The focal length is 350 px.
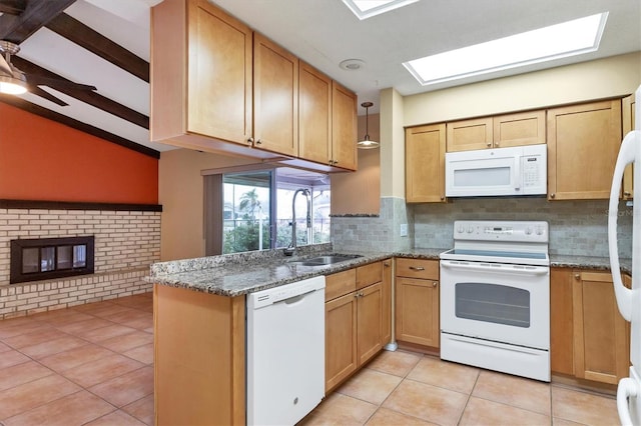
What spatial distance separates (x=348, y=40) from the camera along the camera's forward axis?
245cm

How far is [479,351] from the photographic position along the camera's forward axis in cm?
274

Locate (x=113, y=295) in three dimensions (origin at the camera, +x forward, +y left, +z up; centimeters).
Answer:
(531, 313, -125)

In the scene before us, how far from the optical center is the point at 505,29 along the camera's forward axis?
90.0 inches

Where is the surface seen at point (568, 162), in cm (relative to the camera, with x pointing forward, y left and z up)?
(276, -195, 40)

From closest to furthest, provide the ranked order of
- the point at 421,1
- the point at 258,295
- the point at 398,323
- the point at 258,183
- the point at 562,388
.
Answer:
1. the point at 258,295
2. the point at 421,1
3. the point at 562,388
4. the point at 398,323
5. the point at 258,183

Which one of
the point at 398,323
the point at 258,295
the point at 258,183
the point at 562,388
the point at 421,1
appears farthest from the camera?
the point at 258,183

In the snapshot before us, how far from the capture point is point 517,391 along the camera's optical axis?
2.42 metres

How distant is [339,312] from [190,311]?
0.98 m

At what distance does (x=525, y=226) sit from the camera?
2996 millimetres

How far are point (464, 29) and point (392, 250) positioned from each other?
71.5 inches

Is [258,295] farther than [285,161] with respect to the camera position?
No

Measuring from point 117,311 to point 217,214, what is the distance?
6.49ft

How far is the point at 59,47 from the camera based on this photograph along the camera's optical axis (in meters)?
3.39

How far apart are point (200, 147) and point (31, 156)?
409cm

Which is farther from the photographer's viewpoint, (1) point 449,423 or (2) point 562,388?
(2) point 562,388

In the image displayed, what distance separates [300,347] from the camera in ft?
6.35

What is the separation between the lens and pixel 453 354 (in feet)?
9.36

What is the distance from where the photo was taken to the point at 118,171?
5.71m

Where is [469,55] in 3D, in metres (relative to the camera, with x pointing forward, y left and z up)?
(2.80, -1.19, 1.26)

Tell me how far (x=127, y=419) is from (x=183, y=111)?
6.12 feet

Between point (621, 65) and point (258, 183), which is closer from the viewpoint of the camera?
point (621, 65)

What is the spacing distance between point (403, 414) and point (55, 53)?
14.6ft
